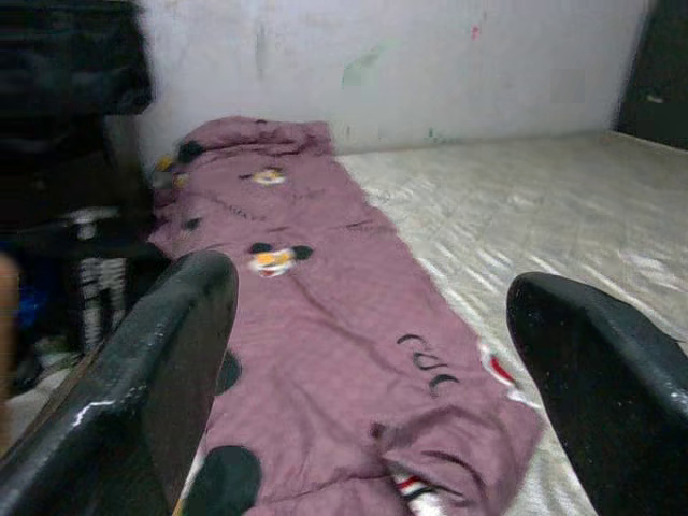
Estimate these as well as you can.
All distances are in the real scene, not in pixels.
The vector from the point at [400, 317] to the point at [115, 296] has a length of 29.4 in.
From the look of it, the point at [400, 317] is 26.9 in from the camera.
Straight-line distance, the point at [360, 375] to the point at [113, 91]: 32.4 in.
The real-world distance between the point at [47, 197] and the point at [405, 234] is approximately 32.7 in.
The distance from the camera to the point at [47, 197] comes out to 39.7 in.
